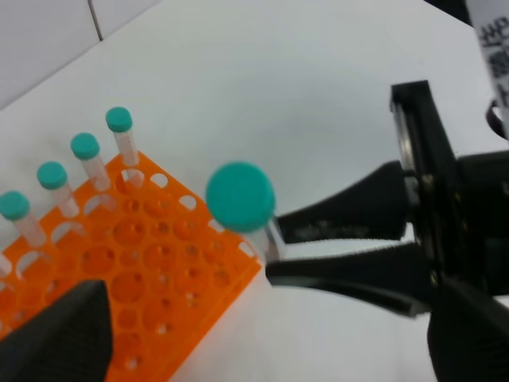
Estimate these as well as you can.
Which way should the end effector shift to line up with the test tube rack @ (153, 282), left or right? left
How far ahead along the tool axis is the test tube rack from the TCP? about 21.4 cm
